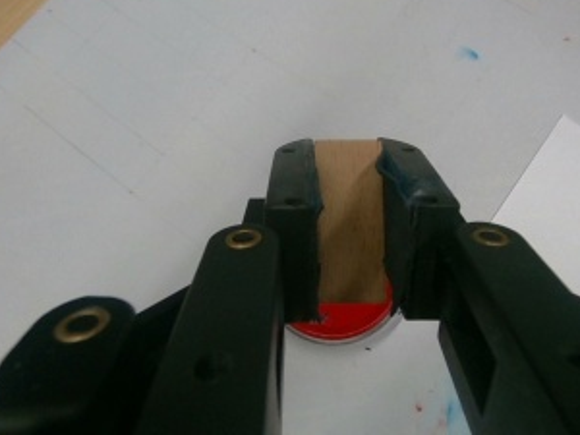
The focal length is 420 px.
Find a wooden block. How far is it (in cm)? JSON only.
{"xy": [348, 223], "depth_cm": 9.1}
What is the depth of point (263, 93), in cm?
26.6
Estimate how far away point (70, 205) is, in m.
0.257
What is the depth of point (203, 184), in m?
0.253
